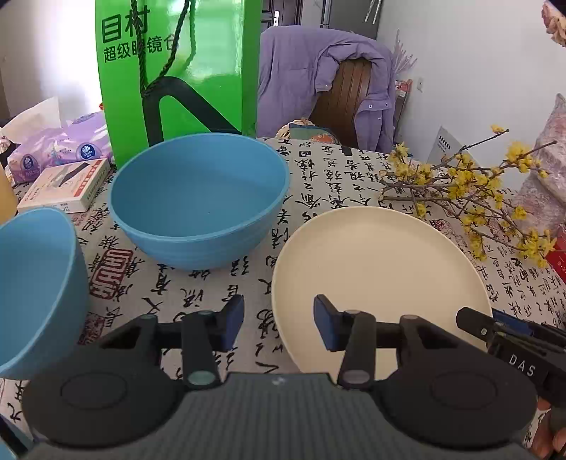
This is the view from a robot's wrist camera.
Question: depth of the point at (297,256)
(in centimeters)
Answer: Roughly 20.5 cm from the viewpoint.

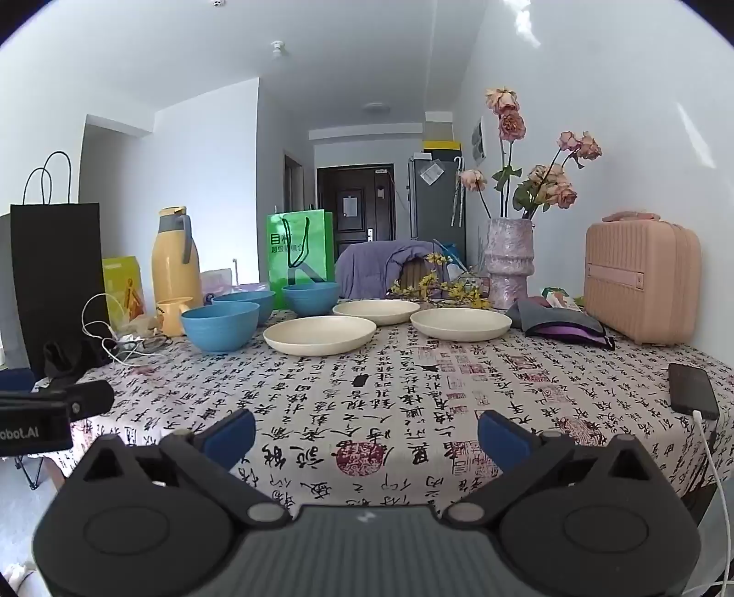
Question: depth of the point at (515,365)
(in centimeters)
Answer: Roughly 44.2 cm from the viewpoint.

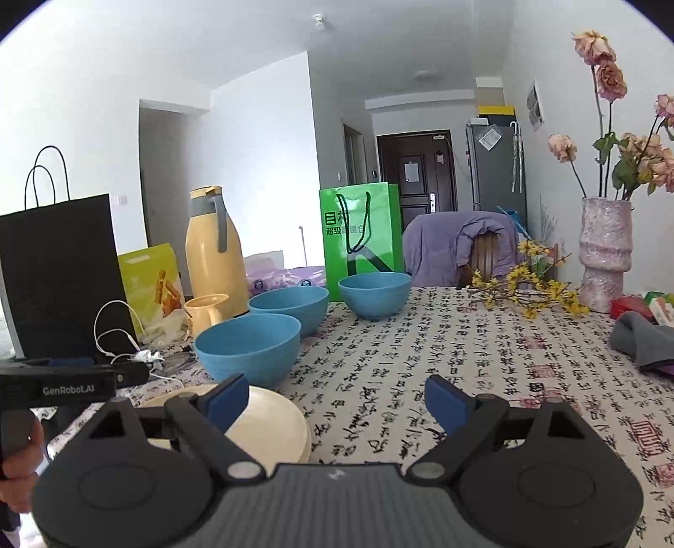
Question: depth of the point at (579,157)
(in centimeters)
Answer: Roughly 110.1 cm from the viewpoint.

